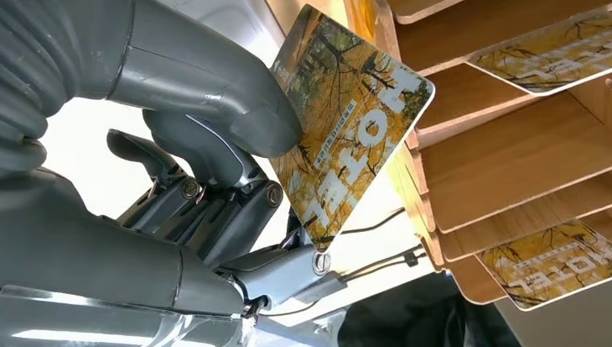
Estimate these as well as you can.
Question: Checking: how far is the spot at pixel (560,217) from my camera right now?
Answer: The camera depth at the spot at pixel (560,217) is 19.5 cm.

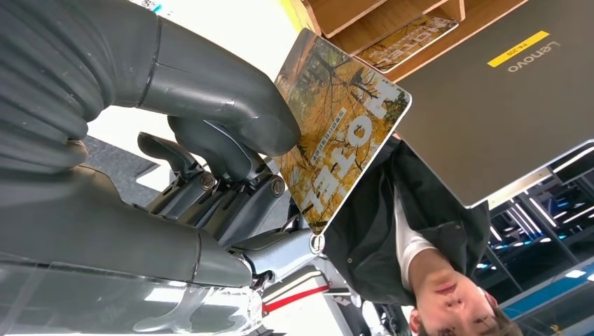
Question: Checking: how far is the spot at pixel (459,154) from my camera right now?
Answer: The camera depth at the spot at pixel (459,154) is 33.5 cm.

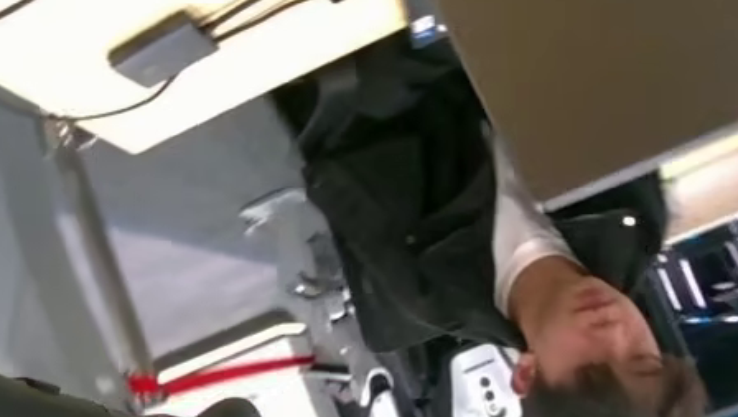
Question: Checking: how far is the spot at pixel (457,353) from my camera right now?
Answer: The camera depth at the spot at pixel (457,353) is 208.0 cm.

